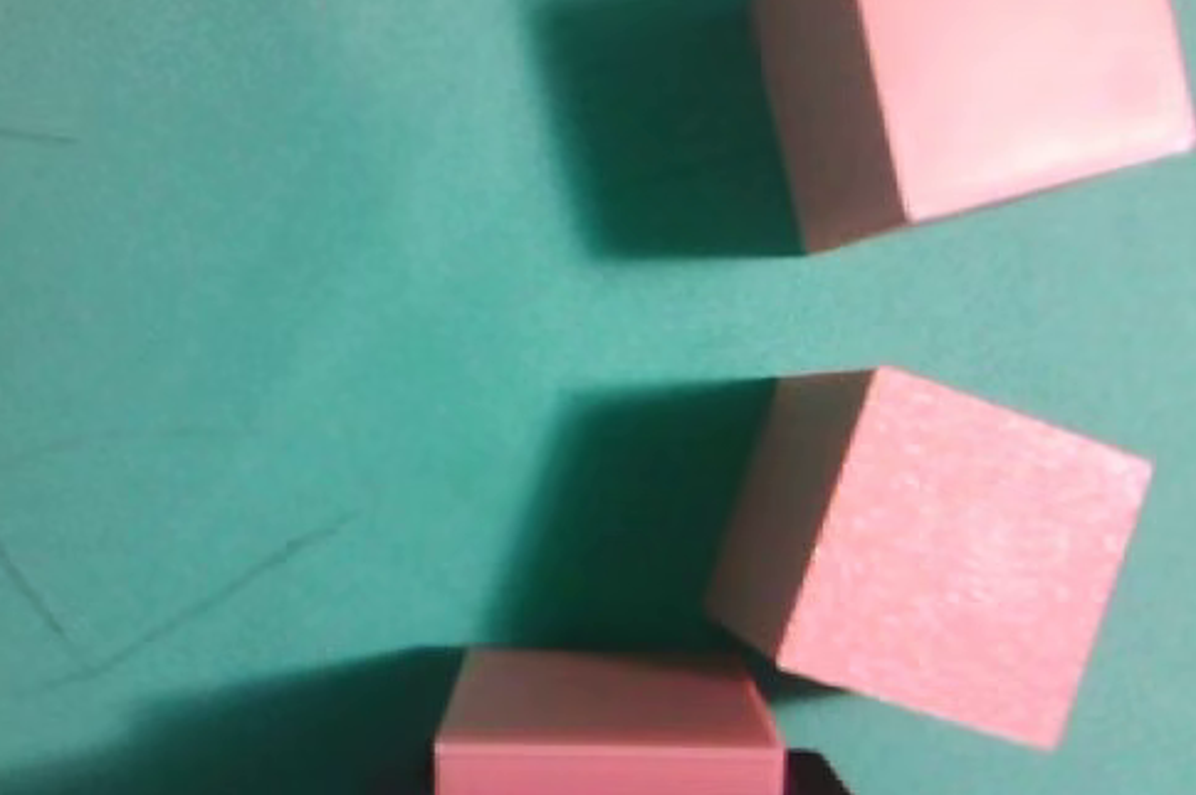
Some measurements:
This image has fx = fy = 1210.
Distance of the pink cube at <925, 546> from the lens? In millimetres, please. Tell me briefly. From where the picture was taken, the pink cube at <925, 546> is about 115 mm away.
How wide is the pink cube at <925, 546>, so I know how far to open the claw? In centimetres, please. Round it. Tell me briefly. The real-world width of the pink cube at <925, 546> is close to 4 cm.
